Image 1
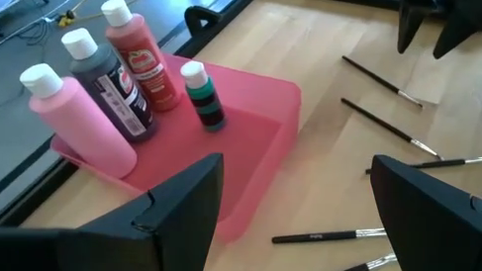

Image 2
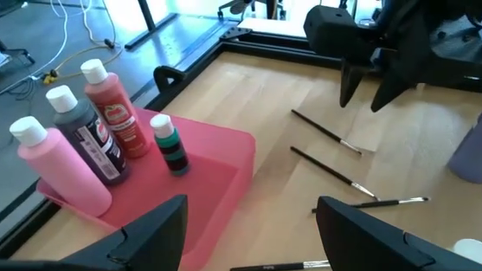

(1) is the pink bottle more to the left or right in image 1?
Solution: left
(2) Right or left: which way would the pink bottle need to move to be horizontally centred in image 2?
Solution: right
